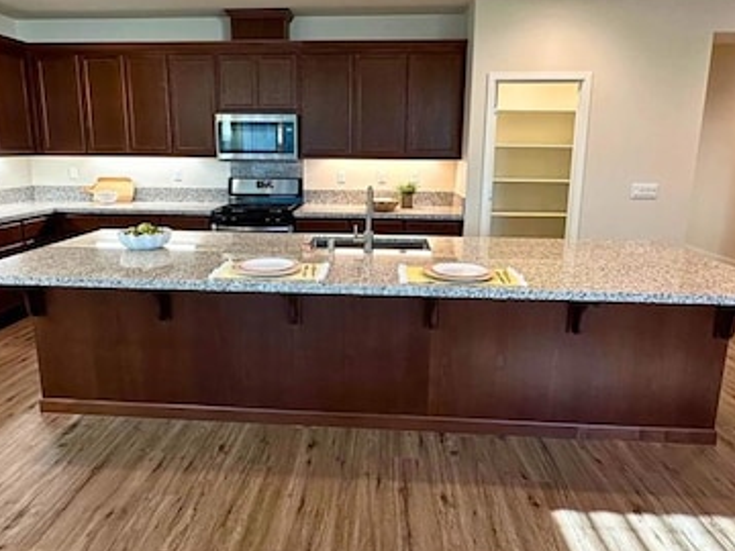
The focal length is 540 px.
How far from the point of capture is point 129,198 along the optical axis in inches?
211

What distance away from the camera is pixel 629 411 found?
2.83 m

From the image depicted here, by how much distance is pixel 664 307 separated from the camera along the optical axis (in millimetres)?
2668

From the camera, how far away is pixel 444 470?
8.37ft

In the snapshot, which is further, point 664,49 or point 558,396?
point 664,49

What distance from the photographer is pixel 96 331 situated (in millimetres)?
2821

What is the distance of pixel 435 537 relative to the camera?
213cm

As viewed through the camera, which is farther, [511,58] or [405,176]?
[405,176]

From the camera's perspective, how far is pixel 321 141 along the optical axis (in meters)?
5.01

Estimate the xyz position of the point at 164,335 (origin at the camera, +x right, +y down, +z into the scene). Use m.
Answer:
(-1.08, 0.31, 2.81)

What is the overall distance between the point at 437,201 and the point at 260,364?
10.1 feet

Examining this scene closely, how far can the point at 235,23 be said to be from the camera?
4841 millimetres

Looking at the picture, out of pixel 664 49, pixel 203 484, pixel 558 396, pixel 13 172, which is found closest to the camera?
pixel 203 484

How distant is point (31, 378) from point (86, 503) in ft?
5.08

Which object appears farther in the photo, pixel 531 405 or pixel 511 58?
pixel 511 58

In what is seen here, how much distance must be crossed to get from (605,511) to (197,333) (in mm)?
2051

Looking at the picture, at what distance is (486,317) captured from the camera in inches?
107

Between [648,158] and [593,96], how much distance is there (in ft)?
2.26

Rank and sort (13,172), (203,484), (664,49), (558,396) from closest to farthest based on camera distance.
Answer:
(203,484)
(558,396)
(664,49)
(13,172)

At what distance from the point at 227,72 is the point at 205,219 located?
1.40 metres

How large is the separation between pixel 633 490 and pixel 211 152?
4.31m

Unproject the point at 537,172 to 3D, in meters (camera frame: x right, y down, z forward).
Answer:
(1.52, -0.94, 4.86)

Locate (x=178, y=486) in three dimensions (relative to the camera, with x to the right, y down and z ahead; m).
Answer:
(-0.84, 0.92, 2.38)
